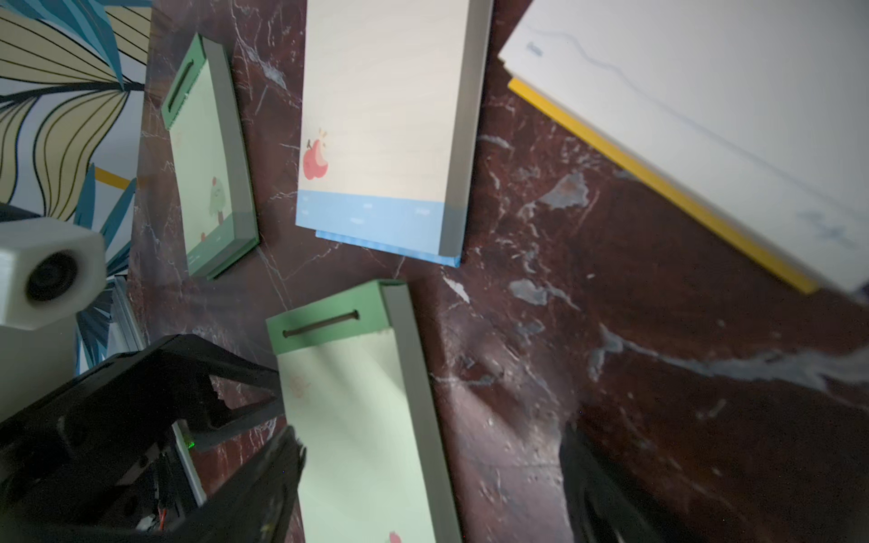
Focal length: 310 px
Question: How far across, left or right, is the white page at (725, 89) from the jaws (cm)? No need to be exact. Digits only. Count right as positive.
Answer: +6

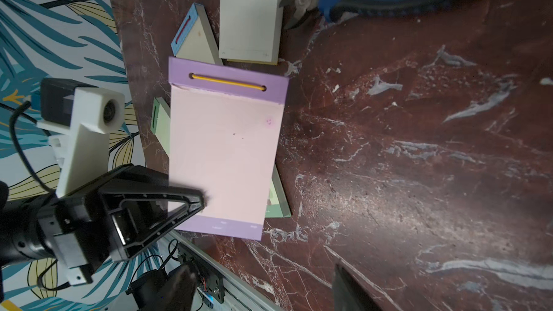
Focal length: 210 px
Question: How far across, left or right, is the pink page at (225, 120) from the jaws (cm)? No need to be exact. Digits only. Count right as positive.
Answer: -3

